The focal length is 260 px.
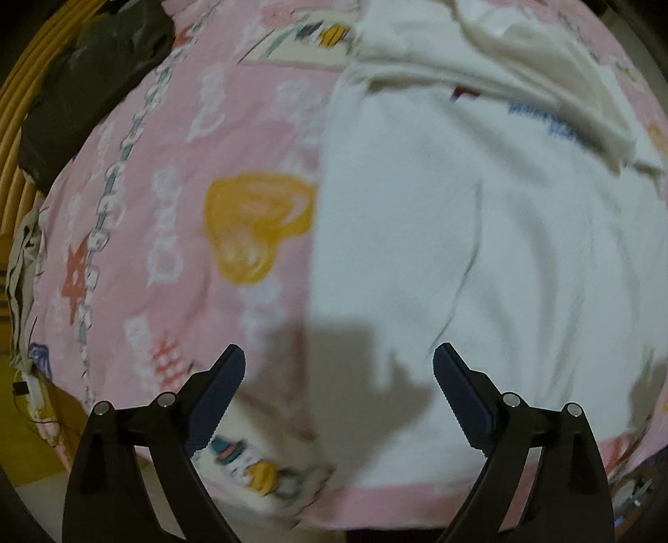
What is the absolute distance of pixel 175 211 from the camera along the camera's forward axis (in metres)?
0.244

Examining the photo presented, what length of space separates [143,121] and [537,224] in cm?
54.5

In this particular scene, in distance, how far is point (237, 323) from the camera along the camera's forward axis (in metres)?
0.224

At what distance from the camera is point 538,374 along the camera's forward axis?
17.6 cm

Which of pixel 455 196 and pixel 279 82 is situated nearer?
pixel 455 196

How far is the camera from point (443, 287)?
197 millimetres

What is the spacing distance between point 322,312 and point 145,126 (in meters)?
0.394

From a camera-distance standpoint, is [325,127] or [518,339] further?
[325,127]

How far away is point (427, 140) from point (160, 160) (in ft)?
1.056

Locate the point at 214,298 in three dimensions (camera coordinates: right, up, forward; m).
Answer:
(-0.118, -0.021, 0.229)

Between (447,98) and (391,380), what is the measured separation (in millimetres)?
277

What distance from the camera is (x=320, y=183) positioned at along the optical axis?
0.219 m

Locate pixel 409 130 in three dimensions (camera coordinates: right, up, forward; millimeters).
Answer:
(69, 136, 206)

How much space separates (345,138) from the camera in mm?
218

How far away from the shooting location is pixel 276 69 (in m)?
0.245

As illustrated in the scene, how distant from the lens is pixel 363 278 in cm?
20.7

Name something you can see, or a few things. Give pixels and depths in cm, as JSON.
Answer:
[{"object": "large white garment", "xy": [479, 250], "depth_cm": 19.4}, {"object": "pink patterned blanket", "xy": [188, 188], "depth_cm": 24.3}]
